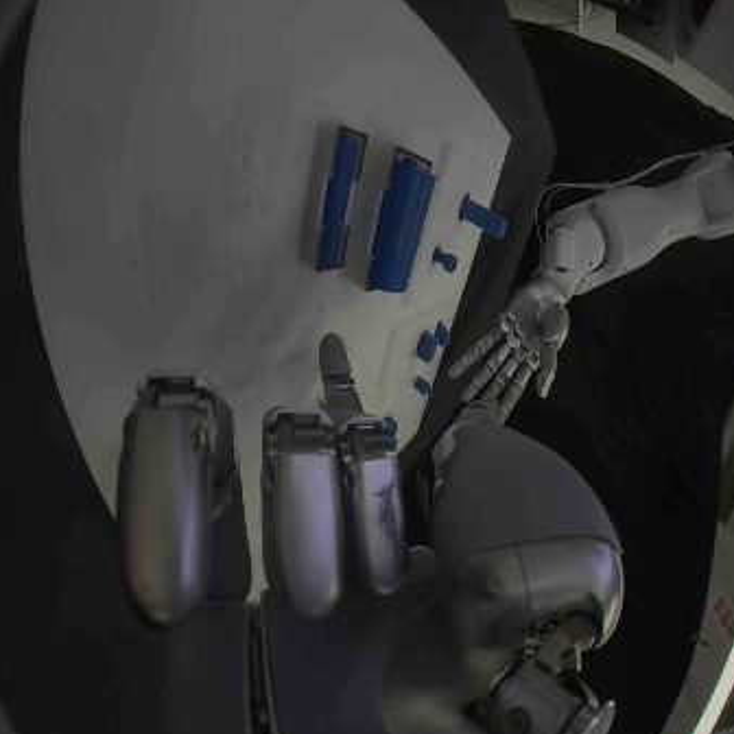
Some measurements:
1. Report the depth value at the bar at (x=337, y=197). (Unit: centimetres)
13.2 centimetres.
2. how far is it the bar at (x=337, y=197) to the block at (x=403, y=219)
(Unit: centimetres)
4.2 centimetres.
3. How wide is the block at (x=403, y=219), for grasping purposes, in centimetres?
2.7 centimetres.
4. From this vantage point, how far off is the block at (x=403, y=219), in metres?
0.160 metres.
